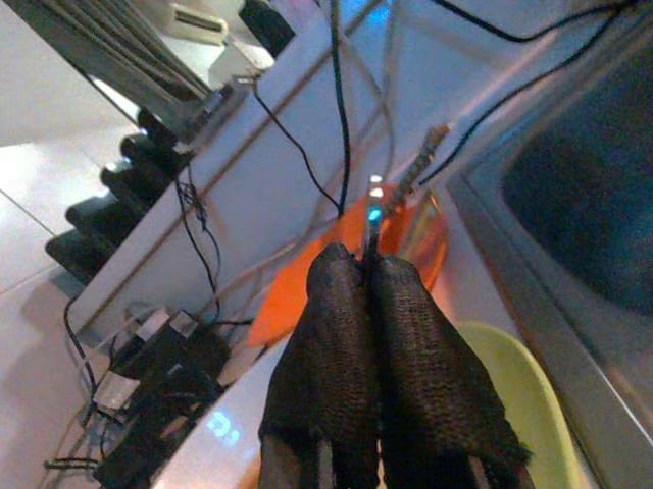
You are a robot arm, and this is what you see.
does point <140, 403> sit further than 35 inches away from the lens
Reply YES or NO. NO
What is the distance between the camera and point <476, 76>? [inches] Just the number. 18.6
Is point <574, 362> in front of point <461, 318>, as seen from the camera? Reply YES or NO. YES
